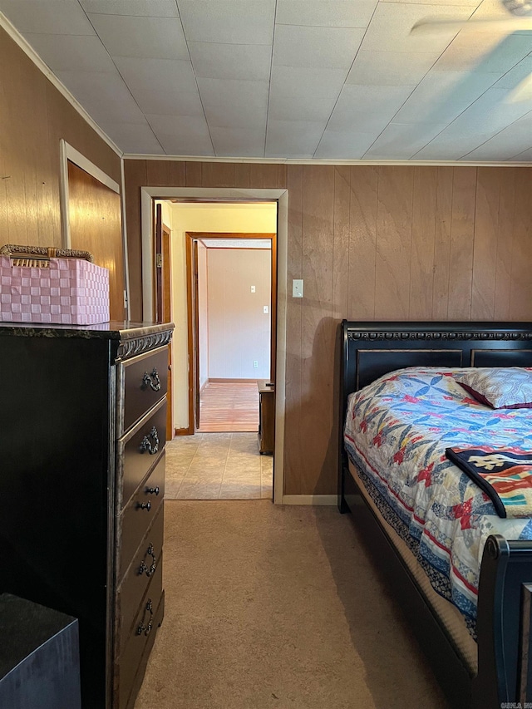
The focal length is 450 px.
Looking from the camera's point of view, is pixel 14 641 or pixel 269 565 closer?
pixel 14 641

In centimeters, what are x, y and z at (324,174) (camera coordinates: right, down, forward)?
(37, -114, 284)

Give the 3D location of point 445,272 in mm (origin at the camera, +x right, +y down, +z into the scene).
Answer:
(1178, -539, 2926)

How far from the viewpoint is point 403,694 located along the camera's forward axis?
1540 millimetres

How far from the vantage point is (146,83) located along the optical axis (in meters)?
1.84

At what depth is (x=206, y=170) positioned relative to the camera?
283cm

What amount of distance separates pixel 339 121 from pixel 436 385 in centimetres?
151

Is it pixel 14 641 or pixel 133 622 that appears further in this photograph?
pixel 133 622

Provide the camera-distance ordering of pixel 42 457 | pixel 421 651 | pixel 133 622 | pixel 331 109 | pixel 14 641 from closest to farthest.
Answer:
pixel 14 641 < pixel 42 457 < pixel 133 622 < pixel 421 651 < pixel 331 109

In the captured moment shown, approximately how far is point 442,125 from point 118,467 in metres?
2.23

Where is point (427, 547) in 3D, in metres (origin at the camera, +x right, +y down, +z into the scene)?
(0.50, 0.59, 1.37)

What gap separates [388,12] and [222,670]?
2.28m

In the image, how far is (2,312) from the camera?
114cm

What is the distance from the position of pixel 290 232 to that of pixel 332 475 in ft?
5.40

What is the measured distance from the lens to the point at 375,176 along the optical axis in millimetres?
2850

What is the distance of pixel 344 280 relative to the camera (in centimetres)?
291

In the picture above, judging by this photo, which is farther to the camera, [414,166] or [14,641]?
[414,166]

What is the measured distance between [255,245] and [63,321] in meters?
6.18

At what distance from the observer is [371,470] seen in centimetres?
213

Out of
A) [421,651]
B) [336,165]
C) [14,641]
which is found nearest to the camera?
[14,641]

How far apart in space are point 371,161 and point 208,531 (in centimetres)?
248

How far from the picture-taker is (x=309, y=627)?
186 centimetres

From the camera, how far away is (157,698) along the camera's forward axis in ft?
4.95
